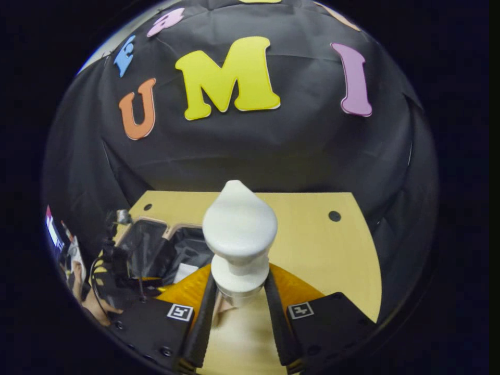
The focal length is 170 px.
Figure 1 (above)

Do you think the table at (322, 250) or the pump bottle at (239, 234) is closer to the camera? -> The pump bottle
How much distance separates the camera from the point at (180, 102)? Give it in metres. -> 0.555 m
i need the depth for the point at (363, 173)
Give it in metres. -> 0.596 m
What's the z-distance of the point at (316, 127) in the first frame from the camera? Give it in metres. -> 0.531 m
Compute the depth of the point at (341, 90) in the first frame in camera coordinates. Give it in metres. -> 0.419 m
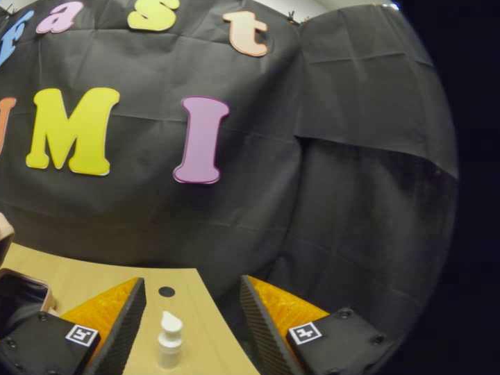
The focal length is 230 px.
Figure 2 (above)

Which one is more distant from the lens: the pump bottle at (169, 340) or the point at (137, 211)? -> The point at (137, 211)
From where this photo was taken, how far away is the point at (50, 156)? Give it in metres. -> 0.509 m
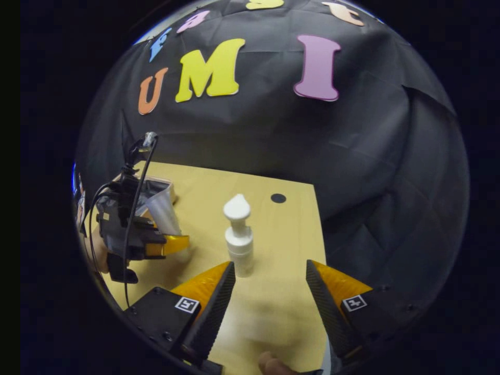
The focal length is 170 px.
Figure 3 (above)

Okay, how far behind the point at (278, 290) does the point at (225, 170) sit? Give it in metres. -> 0.489 m
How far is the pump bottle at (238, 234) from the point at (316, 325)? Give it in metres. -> 0.275 m
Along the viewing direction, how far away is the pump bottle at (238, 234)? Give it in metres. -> 0.255 m
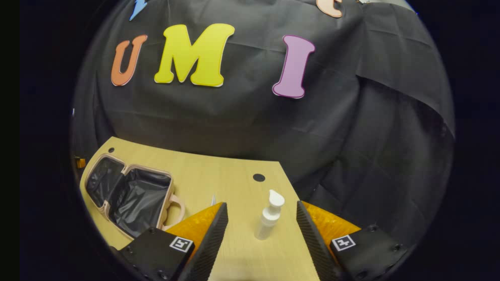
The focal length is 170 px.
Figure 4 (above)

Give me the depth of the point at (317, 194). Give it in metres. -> 0.972 m
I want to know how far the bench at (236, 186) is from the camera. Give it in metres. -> 0.625 m
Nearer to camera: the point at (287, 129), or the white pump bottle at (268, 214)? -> The white pump bottle at (268, 214)
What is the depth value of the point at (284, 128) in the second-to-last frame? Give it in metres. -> 0.601 m
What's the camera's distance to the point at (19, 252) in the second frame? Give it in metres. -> 0.470 m
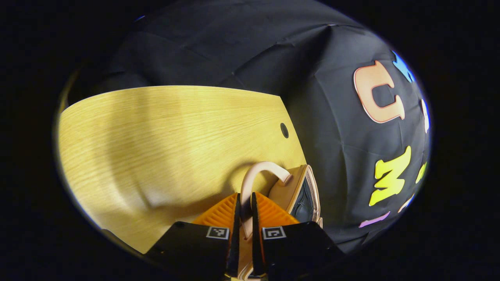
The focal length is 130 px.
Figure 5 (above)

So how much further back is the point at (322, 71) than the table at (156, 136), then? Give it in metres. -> 0.255 m
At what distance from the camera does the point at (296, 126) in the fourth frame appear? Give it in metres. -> 0.772 m
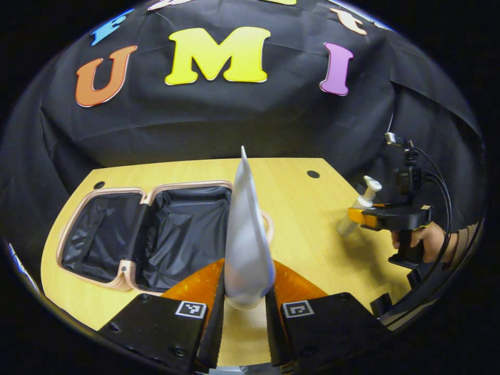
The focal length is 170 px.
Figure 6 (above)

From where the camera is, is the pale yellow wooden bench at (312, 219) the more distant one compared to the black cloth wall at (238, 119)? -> No
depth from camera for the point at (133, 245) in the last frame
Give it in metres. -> 0.226 m
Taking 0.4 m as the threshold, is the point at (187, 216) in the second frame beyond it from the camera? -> Yes
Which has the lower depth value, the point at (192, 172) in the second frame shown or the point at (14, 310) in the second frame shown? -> The point at (14, 310) in the second frame shown
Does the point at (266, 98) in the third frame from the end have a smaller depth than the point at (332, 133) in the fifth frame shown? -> No
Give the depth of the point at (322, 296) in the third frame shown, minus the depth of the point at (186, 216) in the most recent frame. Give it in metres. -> -0.288 m
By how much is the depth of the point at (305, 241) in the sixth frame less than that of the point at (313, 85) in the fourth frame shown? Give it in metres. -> 0.324 m
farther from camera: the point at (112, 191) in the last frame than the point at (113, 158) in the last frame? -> No
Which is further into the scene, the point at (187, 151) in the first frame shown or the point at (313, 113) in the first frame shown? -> The point at (187, 151) in the first frame shown
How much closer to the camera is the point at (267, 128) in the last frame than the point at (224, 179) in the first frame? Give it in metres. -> 0.171 m
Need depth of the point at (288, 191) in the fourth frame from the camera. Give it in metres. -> 0.643 m
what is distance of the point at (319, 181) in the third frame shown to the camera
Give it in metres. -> 0.685 m
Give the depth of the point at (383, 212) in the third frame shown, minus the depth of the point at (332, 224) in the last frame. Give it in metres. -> 0.189 m
